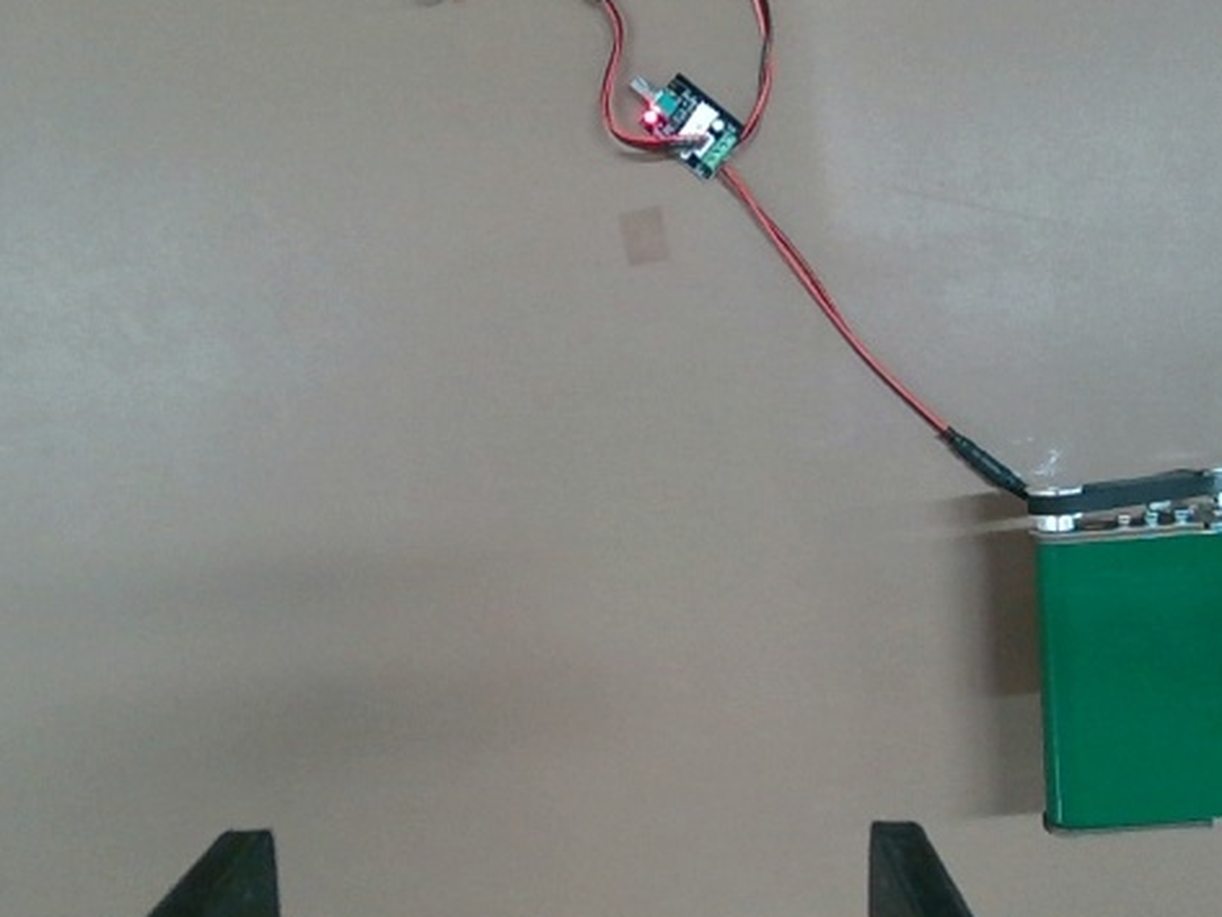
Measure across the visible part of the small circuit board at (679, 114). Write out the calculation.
Physical size ≈ 6.5 cm
Edge pixels: (637, 79), (727, 156)
Size in pixels = √((727 − 637)² + (156 − 79)²) = 118 px
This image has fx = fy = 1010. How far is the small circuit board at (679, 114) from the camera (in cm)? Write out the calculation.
Distance = focal length × physical size ÷ size in pixels = 1010 × 6.5 ÷ 118 = 55.6 cm
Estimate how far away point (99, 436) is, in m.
0.574
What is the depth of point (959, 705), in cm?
57.5
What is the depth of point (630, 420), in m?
0.565
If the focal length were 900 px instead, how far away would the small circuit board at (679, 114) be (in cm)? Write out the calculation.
Distance = focal length × physical size ÷ size in pixels = 900 × 6.5 ÷ 118 = 49.6 cm
